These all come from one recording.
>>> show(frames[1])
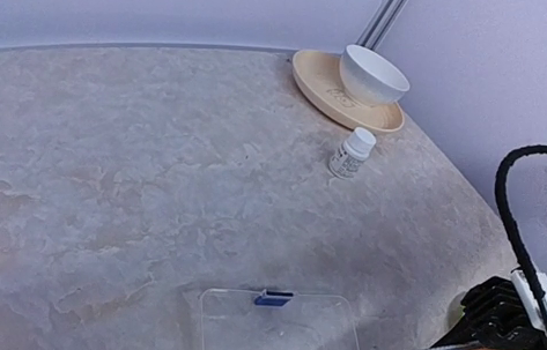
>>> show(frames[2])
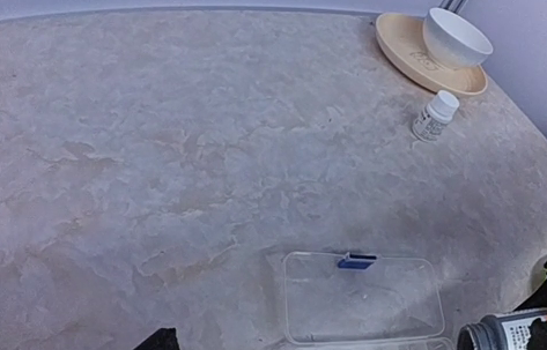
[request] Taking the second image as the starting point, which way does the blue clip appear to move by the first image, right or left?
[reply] left
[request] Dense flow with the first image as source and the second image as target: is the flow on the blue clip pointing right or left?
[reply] right
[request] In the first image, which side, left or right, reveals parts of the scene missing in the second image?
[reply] right
